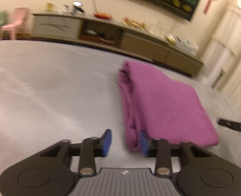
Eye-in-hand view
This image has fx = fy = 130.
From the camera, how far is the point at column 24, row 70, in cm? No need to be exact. About 23 cm.
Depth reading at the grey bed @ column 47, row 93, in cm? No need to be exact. About 21 cm.
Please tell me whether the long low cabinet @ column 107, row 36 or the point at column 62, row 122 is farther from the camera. The long low cabinet @ column 107, row 36.
